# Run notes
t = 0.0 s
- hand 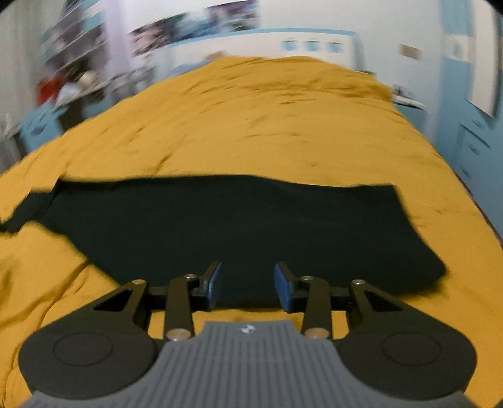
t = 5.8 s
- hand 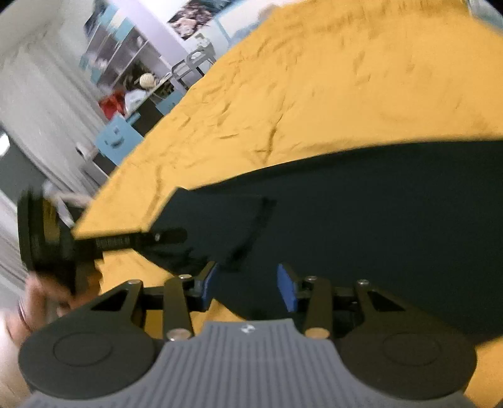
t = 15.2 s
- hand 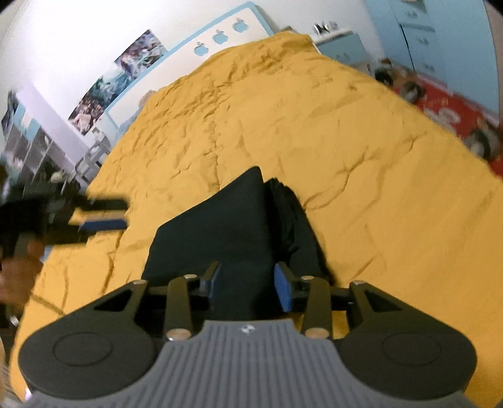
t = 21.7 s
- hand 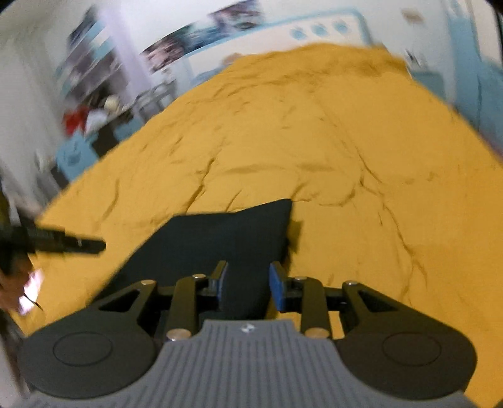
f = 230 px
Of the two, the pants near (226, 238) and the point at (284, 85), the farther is the point at (284, 85).
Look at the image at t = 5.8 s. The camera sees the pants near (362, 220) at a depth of 0.21 m.
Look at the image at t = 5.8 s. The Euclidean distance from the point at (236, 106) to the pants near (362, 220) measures 0.60 m.
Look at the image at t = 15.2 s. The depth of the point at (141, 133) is 1.26 m.
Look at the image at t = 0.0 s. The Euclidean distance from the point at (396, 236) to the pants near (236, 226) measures 0.21 m.
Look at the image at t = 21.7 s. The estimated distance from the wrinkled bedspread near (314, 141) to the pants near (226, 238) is 0.34 m.
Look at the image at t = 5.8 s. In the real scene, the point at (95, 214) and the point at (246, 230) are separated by 0.72 m, point to point.
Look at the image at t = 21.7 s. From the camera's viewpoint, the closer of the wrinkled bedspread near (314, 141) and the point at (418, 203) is the point at (418, 203).
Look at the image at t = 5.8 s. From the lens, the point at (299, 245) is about 0.24 m away.
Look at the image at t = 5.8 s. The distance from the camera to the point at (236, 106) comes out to 0.68 m.
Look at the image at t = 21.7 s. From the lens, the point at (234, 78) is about 1.31 m away.
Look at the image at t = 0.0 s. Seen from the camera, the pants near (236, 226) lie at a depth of 0.31 m.
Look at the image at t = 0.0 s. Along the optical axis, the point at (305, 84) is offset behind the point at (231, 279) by 0.84 m.
